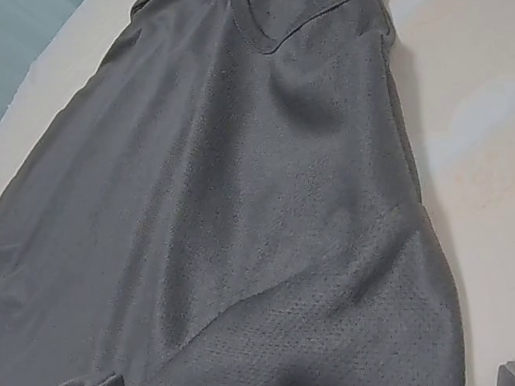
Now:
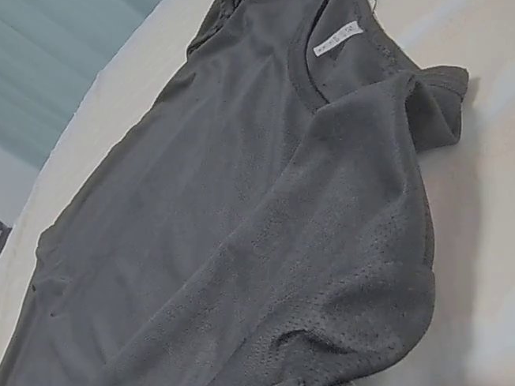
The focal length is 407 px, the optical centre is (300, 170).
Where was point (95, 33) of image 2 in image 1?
[29, 26]
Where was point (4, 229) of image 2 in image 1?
out of view
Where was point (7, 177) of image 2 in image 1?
out of view
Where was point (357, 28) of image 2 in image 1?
out of view
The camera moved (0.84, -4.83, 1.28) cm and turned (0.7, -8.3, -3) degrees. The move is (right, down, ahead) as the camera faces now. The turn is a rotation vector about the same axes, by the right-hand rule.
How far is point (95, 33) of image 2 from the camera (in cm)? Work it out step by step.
In image 1: (29, 26)
Lens distortion: too large to triangulate
Depth by eye ≈ 181.2 cm
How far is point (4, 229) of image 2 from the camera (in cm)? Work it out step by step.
In image 1: out of view, so can't triangulate
Depth by eye ≈ 216.3 cm
